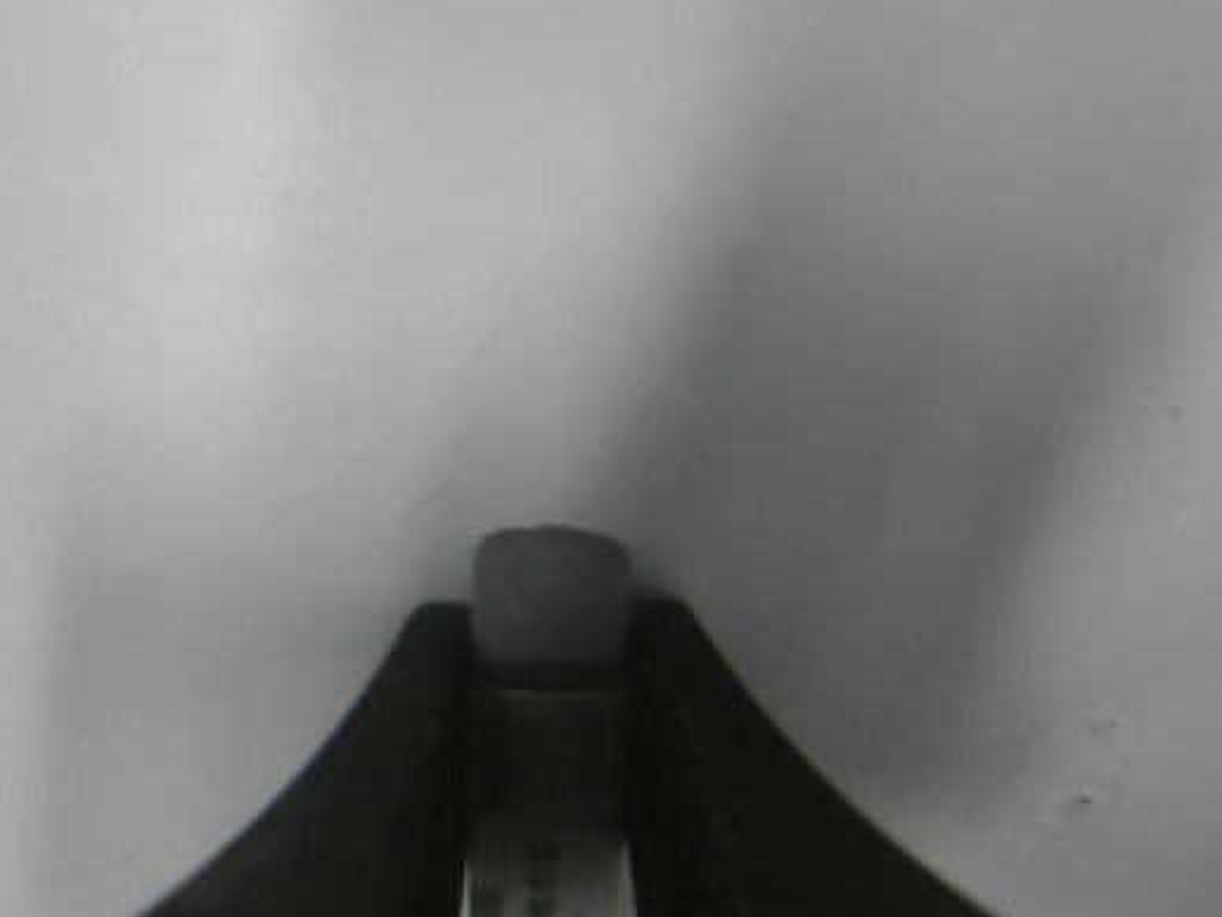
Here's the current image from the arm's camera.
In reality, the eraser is 1.5 cm wide.
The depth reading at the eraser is 10.9 cm.
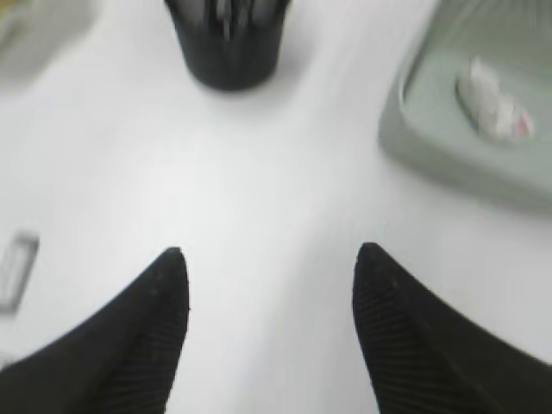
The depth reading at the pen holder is 26.6 cm.
